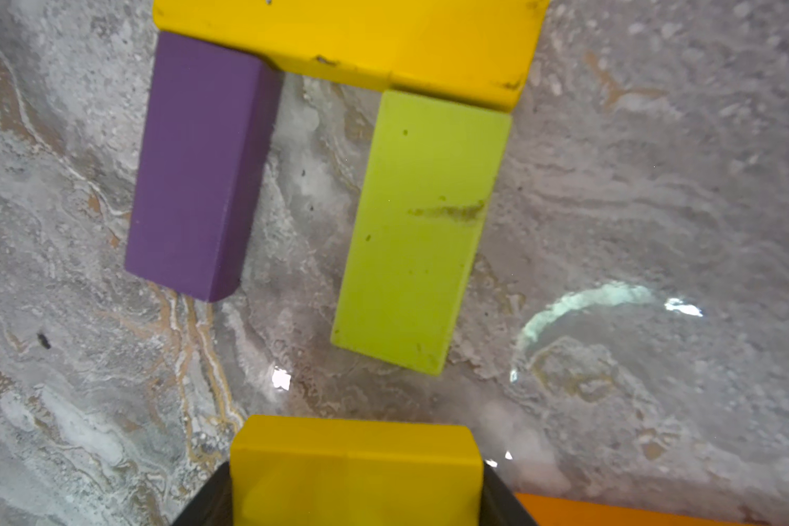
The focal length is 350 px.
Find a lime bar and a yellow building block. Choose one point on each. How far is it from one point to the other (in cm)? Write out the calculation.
Lime bar: at (417, 229), depth ≈ 8.5 cm
Yellow building block: at (354, 496), depth ≈ 8.4 cm
Gap across the image ≈ 6.1 cm
Depth gap = 8.5 − 8.4 = 0.1 cm
Distance = √(gap across the image² + depth gap²) = √(6.1² + 0.1²) = 6.1 cm
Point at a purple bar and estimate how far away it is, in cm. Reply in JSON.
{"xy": [200, 163], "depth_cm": 9.1}
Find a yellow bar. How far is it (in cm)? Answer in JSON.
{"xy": [352, 22], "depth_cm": 7.9}
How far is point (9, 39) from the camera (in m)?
0.112
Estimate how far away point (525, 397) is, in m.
0.102
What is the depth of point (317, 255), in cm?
10.5
